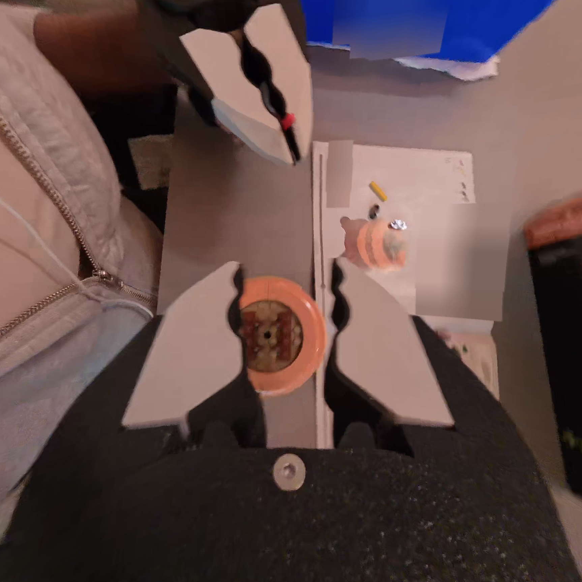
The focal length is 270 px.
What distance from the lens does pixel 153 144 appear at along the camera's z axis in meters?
0.978

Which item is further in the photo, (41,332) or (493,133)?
(493,133)

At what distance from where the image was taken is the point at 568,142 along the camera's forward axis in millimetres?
309

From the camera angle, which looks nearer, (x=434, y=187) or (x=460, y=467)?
(x=460, y=467)

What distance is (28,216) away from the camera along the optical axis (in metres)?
0.149

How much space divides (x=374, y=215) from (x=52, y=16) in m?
0.342

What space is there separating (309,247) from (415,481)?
0.228 metres

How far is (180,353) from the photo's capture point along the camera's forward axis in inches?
3.06

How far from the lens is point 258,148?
160 millimetres

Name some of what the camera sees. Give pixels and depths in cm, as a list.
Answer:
- red peg (288,121): 14.6 cm
- white instruction booklet (422,178): 28.5 cm
- orange pot (281,334): 18.0 cm

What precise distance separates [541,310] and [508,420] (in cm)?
29.2

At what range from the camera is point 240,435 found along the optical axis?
0.759ft

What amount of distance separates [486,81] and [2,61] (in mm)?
430

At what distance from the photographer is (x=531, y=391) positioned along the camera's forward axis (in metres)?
0.266

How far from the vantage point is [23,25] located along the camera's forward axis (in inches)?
8.99

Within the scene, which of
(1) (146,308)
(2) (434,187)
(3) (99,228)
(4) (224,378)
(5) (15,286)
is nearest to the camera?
(4) (224,378)

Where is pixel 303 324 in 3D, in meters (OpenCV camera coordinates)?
(0.008, 0.022, 0.180)

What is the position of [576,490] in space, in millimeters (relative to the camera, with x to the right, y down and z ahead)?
(256, 178, 249)
